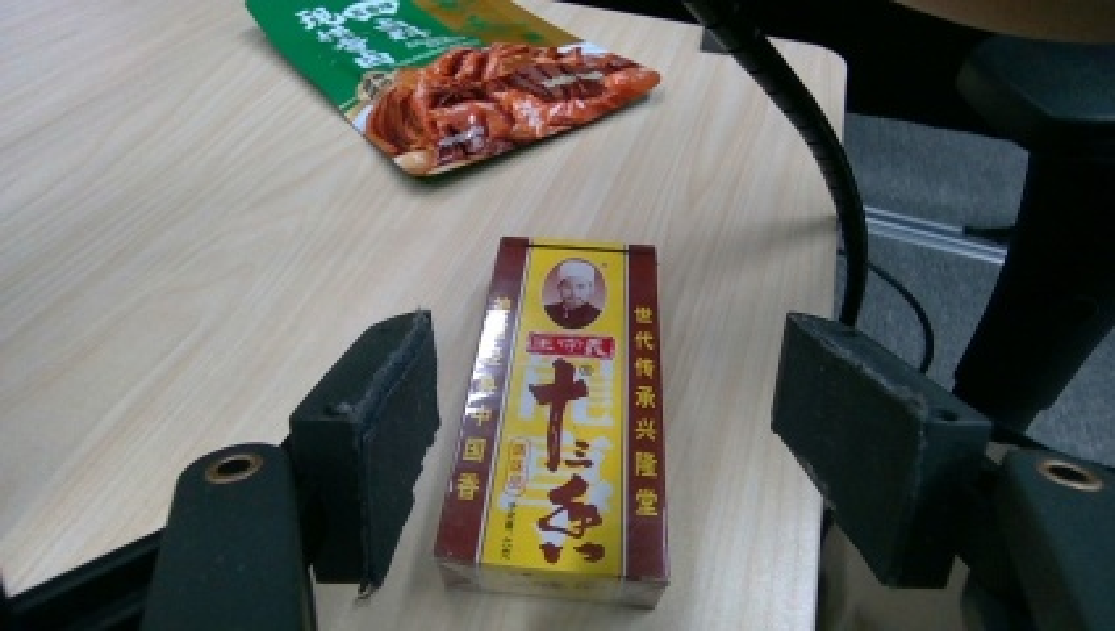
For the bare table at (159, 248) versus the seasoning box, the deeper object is the bare table.
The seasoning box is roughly 0.056 meters across.
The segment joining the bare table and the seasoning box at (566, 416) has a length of 0.198 meters.
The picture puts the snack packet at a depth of 0.321 meters.
